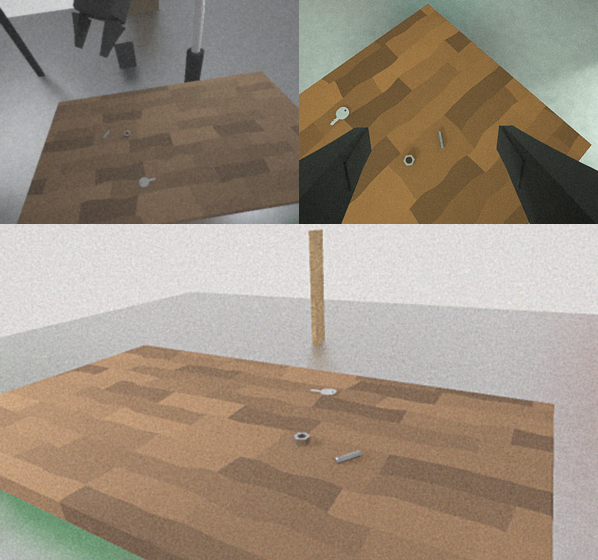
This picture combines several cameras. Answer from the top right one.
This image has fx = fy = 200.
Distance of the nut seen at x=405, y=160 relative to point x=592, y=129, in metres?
1.24 m

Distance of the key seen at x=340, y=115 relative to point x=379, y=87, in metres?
0.10 m

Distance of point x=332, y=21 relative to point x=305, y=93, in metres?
1.15 m

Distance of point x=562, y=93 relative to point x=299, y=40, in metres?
1.70 m

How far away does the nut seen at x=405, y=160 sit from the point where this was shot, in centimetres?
39 cm

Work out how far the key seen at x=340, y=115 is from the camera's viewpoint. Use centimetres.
41 cm

